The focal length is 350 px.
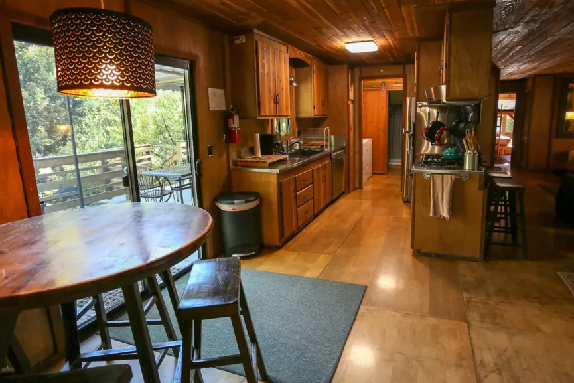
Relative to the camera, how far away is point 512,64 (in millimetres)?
5849

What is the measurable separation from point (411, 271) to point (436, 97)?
1880mm

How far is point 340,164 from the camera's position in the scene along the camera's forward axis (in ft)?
19.3

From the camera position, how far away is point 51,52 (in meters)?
2.29

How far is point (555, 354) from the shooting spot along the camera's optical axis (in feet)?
6.66

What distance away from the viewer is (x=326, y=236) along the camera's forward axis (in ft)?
13.7

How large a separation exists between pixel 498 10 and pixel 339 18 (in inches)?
55.7

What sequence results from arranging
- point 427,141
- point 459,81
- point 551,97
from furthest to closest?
point 551,97
point 427,141
point 459,81

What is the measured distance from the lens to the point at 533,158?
7.95 metres

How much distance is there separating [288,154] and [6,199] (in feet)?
11.1

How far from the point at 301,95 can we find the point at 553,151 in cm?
641

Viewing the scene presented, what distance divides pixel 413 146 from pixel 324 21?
2.25 m

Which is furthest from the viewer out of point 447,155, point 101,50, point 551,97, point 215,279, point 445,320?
point 551,97

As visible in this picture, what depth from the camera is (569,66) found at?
6.30 meters

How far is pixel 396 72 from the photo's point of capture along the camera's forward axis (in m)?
5.92

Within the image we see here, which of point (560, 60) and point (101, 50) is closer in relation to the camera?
point (101, 50)

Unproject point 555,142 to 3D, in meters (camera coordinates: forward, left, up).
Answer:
(7.73, -6.21, 1.14)

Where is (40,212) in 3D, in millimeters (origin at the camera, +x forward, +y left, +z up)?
(2154, 1445, -122)

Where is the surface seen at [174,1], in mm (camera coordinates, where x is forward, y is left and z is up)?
(2724, 866, 1475)

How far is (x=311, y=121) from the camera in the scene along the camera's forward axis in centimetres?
620

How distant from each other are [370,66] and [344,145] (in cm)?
149

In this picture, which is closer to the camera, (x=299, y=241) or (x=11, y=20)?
(x=11, y=20)

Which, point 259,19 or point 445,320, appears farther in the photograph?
point 259,19
